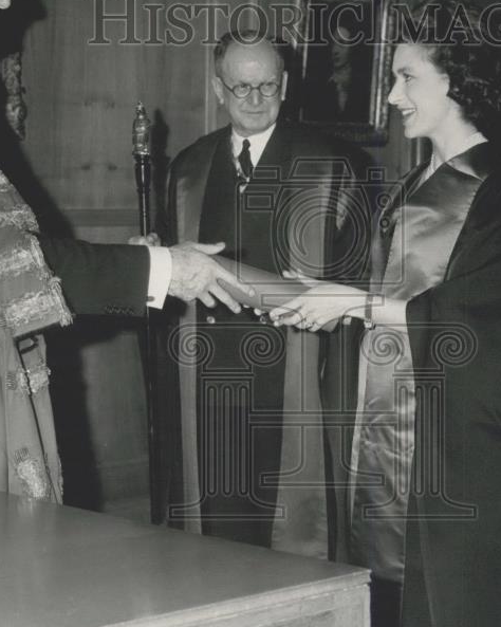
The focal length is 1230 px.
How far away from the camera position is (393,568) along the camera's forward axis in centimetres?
312

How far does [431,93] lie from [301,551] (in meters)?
1.79

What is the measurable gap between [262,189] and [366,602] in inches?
102

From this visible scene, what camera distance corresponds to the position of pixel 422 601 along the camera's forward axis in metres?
2.82

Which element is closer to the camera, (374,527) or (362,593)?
(362,593)

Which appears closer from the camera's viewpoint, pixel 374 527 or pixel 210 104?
pixel 374 527

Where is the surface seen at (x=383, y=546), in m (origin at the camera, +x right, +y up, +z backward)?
(0.34, -0.59, -3.11)

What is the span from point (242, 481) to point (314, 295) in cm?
123

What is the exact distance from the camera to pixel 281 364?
414 centimetres

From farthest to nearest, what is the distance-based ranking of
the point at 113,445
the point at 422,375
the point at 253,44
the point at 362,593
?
1. the point at 113,445
2. the point at 253,44
3. the point at 422,375
4. the point at 362,593

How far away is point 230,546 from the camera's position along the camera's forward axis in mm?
1766

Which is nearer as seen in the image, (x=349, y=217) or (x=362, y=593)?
(x=362, y=593)

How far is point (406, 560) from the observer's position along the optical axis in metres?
2.83

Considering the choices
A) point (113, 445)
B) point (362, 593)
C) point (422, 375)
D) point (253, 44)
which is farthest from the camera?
point (113, 445)

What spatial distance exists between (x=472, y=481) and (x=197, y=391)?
1.58 metres

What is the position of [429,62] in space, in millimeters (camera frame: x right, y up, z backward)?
(422, 591, -2928)

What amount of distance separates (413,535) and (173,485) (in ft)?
5.02

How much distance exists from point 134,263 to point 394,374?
74cm

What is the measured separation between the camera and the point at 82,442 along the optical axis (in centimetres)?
465

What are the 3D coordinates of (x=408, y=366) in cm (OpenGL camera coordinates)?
(41, -14, -316)

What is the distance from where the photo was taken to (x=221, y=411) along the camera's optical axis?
4205mm

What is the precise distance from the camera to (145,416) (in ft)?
15.7

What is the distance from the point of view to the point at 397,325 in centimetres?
292
